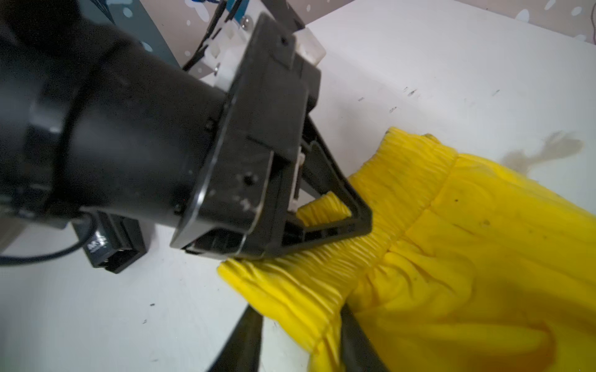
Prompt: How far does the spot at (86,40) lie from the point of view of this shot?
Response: Around 2.2 inches.

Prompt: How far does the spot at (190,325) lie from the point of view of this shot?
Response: Around 6.4 inches.

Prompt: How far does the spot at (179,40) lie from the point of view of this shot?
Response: Around 13.5 inches.

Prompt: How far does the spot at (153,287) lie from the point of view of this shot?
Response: Around 7.2 inches.

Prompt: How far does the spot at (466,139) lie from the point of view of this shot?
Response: Around 8.4 inches.

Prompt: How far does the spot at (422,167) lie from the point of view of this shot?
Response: Around 5.4 inches.

